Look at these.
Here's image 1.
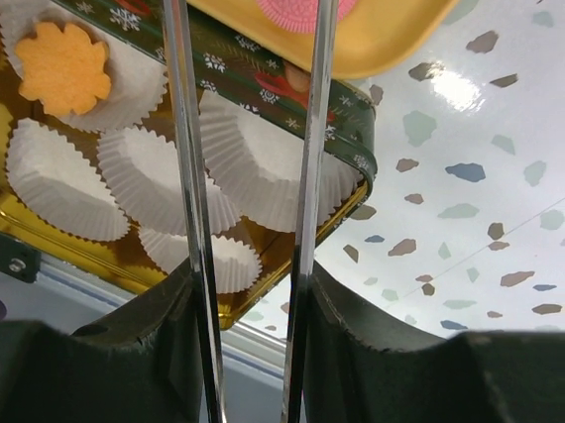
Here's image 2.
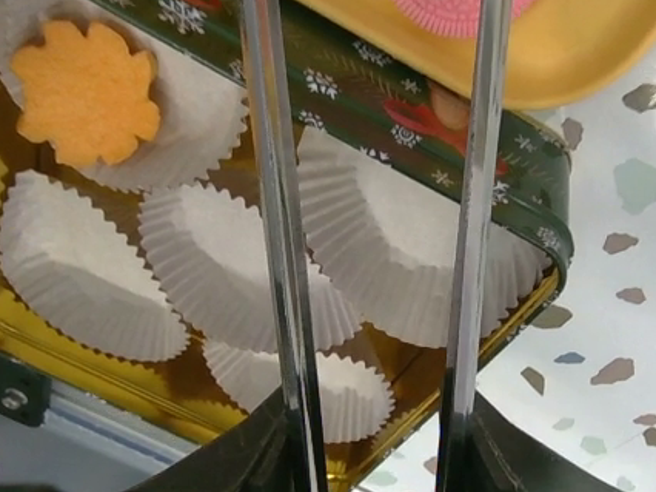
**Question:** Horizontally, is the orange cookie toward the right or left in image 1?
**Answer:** Left.

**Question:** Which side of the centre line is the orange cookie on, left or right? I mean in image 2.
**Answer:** Left.

